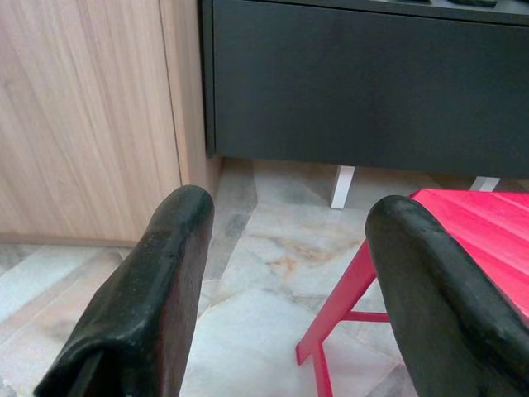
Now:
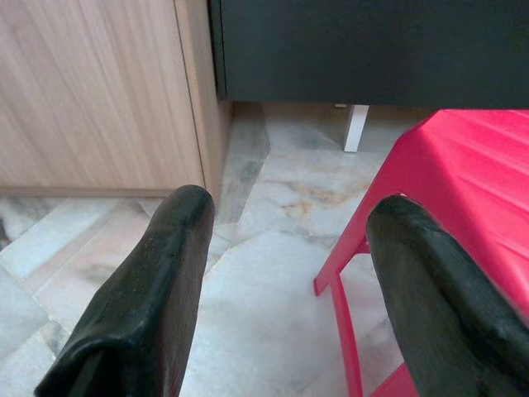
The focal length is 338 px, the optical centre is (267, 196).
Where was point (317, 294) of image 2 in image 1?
[299, 363]
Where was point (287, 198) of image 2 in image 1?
[272, 254]
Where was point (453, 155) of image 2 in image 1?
hidden
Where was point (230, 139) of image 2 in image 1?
[217, 191]
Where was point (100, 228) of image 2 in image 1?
[75, 280]
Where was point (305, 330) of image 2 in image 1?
out of view
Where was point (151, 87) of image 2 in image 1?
[139, 143]
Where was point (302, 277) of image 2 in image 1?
[285, 342]
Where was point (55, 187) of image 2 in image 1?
[32, 235]
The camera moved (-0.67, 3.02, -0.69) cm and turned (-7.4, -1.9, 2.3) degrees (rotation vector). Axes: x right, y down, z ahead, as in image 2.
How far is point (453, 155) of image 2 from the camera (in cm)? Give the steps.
Match in image 1: hidden, so can't triangulate
Depth: about 32.1 cm
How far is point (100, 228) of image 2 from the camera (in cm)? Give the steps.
Match in image 1: (75, 280)
Lens distortion: small
Corrected for the turn = (75, 280) rotated by (7.4, 1.9, -2.3) degrees = (96, 241)
Disparity in y = 241 - 228 = 13 px
Pixels from centre = 241 - 196 = 45 px
Depth = (focal length * move down - pixels from centre * move ahead) / disparity = (338 * 3.02 - 45 * (-0.69)) / 13 = (1020.76 - (-31.05)) / 13 = 1051.81 / 13 = 80.9 cm
